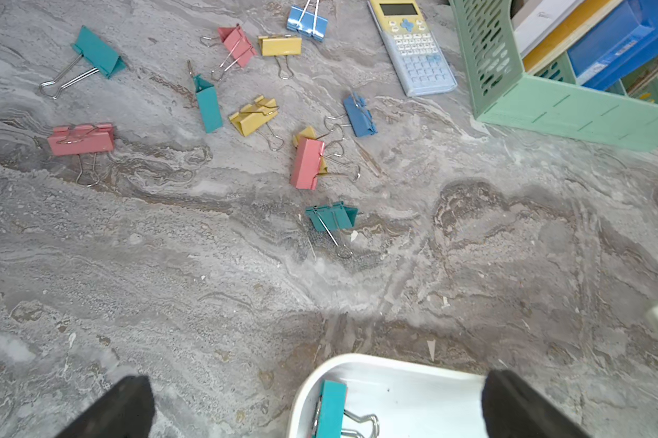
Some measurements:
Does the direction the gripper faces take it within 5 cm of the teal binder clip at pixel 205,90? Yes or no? no
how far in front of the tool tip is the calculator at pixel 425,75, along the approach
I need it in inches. 16.7 in
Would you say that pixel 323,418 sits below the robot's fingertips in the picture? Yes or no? yes
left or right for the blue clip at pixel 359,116 right
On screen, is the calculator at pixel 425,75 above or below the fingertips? above
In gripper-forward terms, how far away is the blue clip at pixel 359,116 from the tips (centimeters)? 35.2 cm
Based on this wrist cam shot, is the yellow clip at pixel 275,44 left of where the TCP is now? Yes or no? yes
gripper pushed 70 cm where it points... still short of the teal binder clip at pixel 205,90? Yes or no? no
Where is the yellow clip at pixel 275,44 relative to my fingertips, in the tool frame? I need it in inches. left: 2.0 in, up: 1.5 in and forward: 15.6 in
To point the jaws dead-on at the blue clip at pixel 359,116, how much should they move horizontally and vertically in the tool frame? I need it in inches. right: 2.0 in and down: 1.3 in
